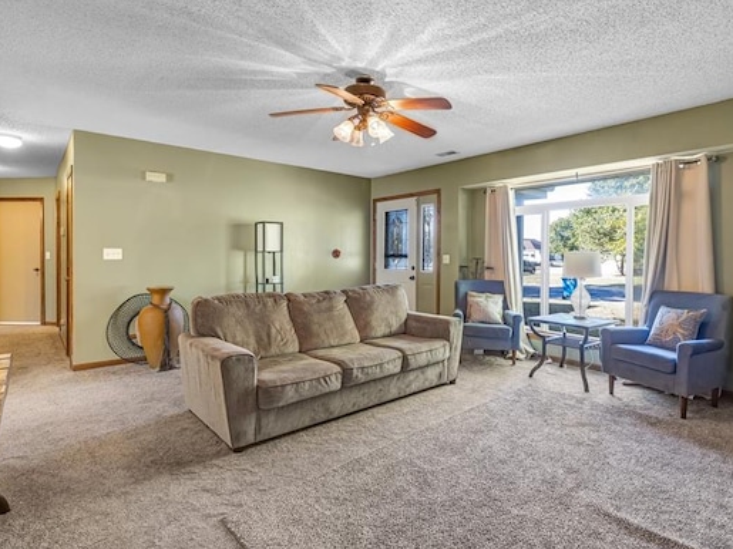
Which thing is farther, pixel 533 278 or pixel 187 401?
pixel 533 278

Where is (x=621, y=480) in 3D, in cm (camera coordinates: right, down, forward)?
(138, 111, 228)

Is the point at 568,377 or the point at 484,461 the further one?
the point at 568,377

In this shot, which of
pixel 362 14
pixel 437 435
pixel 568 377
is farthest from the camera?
pixel 568 377

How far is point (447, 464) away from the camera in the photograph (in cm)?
251

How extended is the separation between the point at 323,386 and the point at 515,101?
2.72m

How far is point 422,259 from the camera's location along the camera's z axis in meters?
6.34

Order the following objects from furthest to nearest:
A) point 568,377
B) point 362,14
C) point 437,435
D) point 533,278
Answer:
point 533,278 → point 568,377 → point 437,435 → point 362,14

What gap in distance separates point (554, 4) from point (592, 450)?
2.57 metres

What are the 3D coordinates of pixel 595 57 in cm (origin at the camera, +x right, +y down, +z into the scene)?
(148, -140, 266)

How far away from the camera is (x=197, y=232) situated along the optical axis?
17.9 ft

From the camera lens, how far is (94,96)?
3.55 m

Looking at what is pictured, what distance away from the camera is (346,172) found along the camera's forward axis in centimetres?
670

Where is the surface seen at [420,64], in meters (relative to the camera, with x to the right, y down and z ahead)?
(0.36, -1.40, 2.82)

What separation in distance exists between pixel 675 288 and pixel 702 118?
151cm

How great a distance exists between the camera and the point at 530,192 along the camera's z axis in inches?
210

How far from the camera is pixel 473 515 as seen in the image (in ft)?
6.60

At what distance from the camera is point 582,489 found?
7.21 ft

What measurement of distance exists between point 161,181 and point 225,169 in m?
0.78

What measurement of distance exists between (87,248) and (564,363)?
527 centimetres

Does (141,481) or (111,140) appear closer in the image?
(141,481)

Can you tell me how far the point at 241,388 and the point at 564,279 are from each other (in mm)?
3992

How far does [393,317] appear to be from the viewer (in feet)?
14.0
